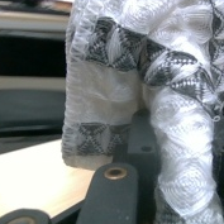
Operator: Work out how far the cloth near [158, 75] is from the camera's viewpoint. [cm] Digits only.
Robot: 8.5
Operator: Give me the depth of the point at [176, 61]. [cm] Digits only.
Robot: 8.4
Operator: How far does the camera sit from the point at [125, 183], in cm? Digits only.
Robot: 6.8
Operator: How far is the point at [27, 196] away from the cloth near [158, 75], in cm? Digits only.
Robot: 38.1
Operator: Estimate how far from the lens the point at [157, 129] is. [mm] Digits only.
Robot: 85
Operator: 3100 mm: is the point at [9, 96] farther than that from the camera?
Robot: No.
